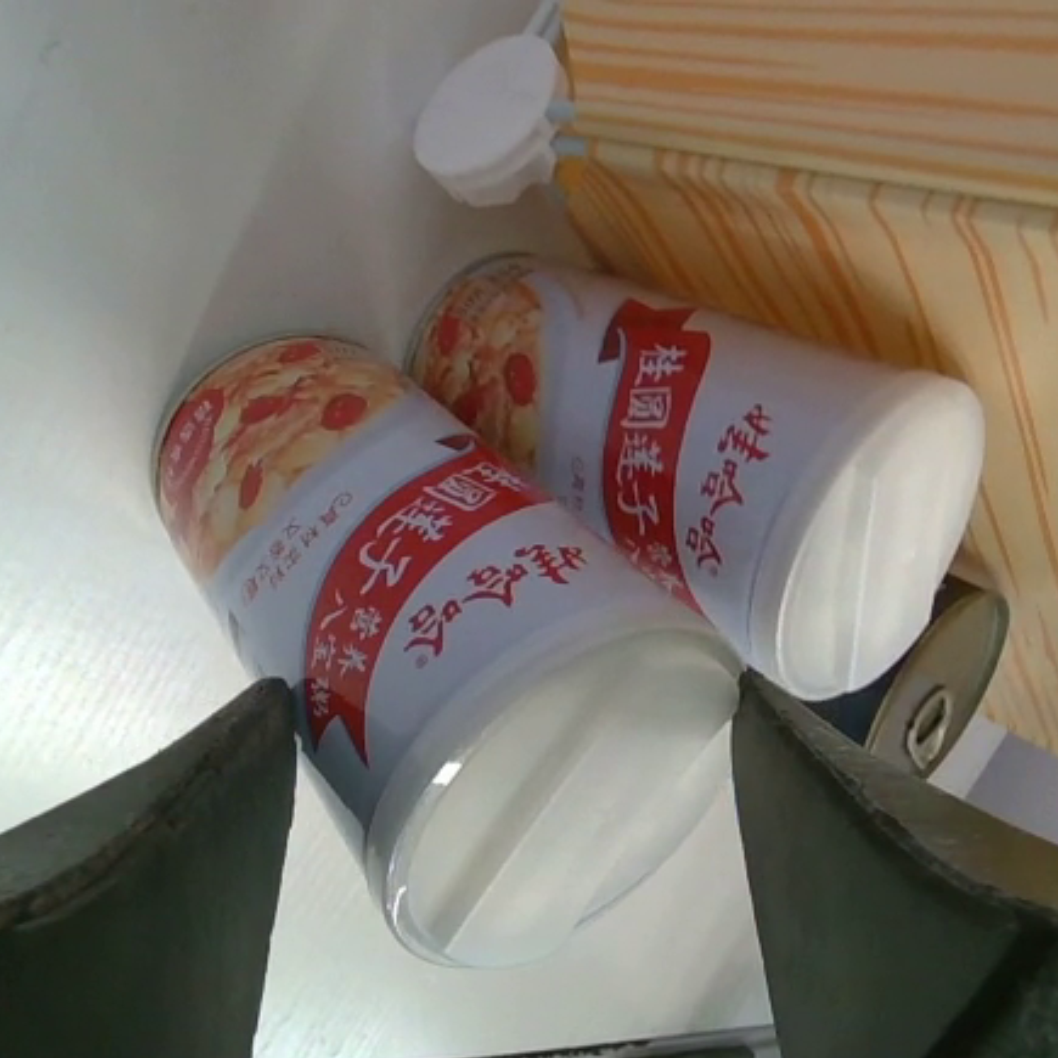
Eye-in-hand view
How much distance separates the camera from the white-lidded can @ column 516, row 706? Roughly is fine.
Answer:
12 centimeters
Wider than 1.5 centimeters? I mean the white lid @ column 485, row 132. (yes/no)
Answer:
Yes
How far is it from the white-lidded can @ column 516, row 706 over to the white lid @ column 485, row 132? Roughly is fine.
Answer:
13 centimeters
